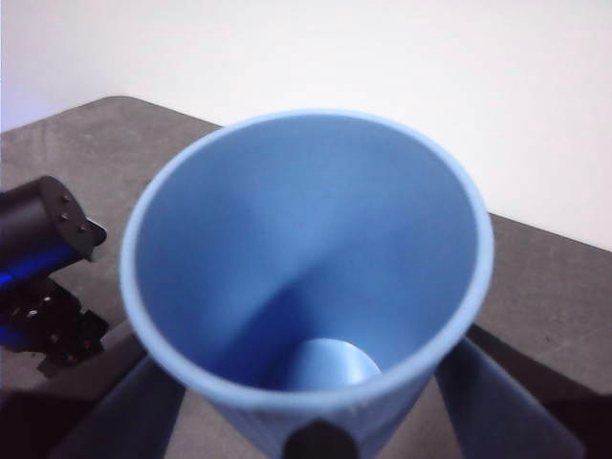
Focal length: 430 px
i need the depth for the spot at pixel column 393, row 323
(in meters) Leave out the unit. 0.140
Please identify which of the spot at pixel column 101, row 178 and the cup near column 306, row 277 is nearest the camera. cup near column 306, row 277
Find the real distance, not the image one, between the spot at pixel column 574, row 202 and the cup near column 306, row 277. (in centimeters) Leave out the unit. 72.6
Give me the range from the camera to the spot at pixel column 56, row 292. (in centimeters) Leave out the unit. 38.0
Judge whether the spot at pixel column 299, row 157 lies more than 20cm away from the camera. no
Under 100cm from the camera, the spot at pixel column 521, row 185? yes
